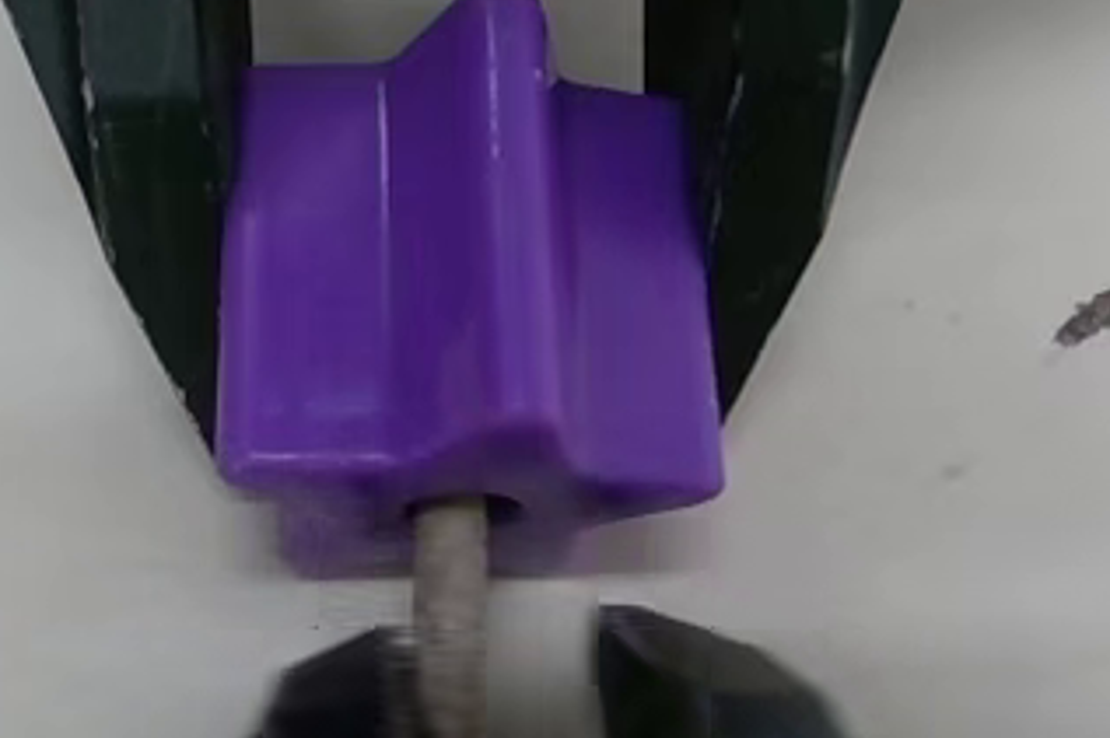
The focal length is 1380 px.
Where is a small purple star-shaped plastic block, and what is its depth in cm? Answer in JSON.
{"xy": [463, 285], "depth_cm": 8.7}
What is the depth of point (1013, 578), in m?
0.101
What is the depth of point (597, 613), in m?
0.100
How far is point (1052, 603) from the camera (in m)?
0.100
